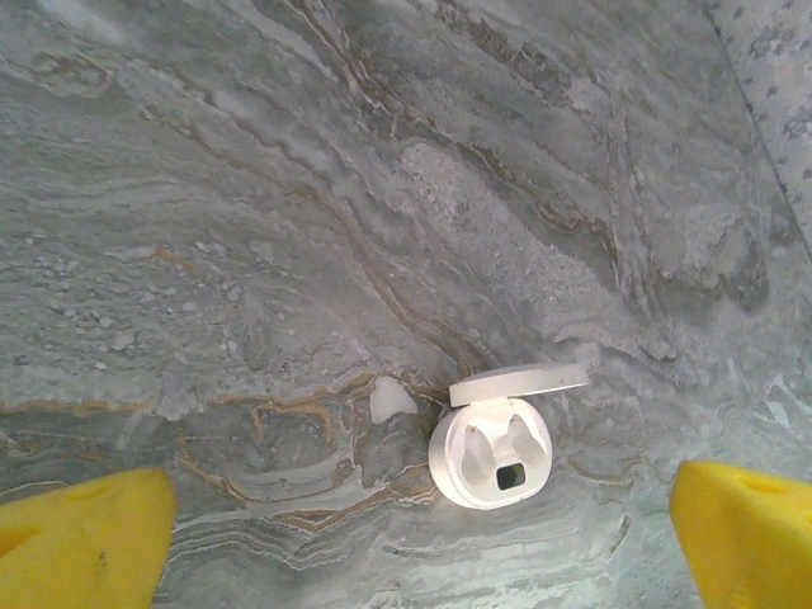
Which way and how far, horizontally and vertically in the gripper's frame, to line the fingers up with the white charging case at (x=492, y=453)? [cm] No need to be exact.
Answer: 3 cm to the right; 7 cm down.
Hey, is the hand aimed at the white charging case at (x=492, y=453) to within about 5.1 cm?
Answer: No.
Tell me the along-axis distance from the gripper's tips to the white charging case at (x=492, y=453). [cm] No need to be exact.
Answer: ~8 cm.
